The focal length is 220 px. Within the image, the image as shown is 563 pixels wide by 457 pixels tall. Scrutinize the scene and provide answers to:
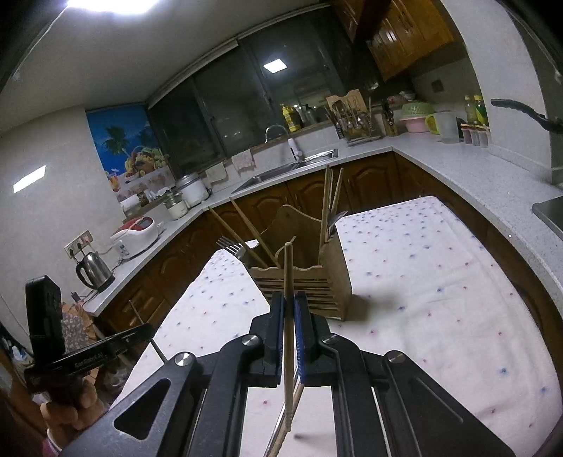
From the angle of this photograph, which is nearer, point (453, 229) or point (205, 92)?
point (453, 229)

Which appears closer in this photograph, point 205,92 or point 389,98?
point 389,98

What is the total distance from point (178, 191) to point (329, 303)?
183.0 centimetres

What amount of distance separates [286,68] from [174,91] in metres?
1.27

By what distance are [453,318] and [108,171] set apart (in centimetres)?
228.4

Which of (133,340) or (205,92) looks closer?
(133,340)

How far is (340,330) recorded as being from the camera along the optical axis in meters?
0.31

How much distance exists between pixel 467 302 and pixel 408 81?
1.97 meters

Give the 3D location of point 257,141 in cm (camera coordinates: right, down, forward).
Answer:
(-27.6, -95.3, 190.4)

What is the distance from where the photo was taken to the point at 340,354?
2.58 inches

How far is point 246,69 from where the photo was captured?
61.55 inches

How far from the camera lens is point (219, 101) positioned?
1773 millimetres

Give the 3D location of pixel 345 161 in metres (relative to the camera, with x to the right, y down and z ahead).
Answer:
(0.349, -0.471, 1.192)

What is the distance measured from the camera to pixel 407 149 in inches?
35.07

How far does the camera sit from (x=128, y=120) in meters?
1.58

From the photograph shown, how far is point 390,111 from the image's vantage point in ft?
4.00

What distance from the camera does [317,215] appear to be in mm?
1409

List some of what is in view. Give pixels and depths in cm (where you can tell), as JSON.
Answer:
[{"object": "bright ceiling lamp", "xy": [112, 5]}, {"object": "bamboo chopstick", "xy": [289, 266], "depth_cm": 13.4}]
